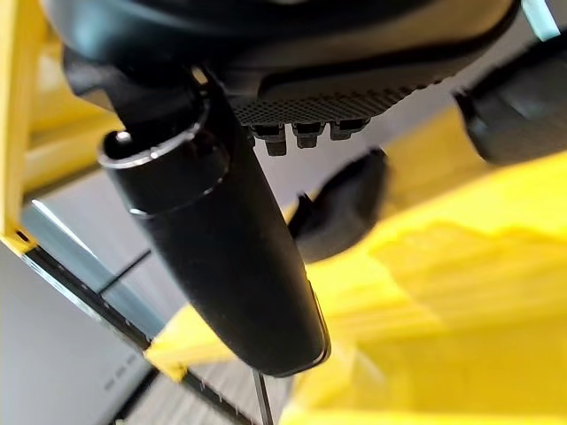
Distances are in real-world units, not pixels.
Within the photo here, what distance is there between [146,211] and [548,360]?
0.980 feet

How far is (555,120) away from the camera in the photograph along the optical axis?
0.185 metres

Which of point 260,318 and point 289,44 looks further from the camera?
point 260,318

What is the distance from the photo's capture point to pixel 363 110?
6.8 cm

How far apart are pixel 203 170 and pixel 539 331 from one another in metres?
0.235

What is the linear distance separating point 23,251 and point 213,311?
68.0 centimetres

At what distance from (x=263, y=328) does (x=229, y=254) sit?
0.027m

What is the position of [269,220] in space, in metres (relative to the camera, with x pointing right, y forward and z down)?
(-0.003, 0.065, 0.000)

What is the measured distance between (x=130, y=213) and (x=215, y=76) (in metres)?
0.032

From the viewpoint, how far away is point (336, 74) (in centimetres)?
5.3

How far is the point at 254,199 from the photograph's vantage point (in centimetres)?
6.0

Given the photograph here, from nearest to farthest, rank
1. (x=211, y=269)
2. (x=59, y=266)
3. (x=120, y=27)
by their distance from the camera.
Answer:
1. (x=120, y=27)
2. (x=211, y=269)
3. (x=59, y=266)

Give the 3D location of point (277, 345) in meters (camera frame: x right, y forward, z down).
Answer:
(-0.002, 0.078, 0.037)

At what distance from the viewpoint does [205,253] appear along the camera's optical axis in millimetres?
60

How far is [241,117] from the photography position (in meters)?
0.072

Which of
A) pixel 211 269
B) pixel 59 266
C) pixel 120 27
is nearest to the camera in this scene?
pixel 120 27

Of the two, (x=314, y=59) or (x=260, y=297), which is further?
(x=260, y=297)

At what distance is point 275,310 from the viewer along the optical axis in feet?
0.238

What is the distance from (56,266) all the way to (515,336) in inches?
29.49

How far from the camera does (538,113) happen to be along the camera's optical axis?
188 millimetres

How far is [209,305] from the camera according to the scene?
0.227ft

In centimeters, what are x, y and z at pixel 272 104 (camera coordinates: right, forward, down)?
(-0.2, 6.4, -2.7)
